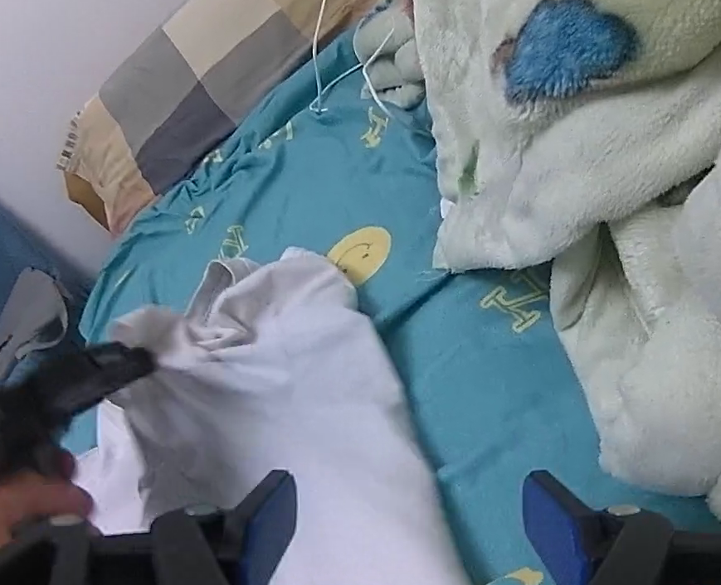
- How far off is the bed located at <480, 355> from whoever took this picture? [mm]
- 345 mm.
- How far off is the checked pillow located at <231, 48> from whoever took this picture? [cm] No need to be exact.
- 92 cm.
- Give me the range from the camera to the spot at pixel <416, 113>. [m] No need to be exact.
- 0.61 m.
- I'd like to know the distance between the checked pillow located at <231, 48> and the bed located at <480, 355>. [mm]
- 768 mm.
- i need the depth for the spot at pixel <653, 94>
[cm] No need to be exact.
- 19 cm.
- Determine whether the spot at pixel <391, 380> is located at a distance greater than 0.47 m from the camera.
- Nope.
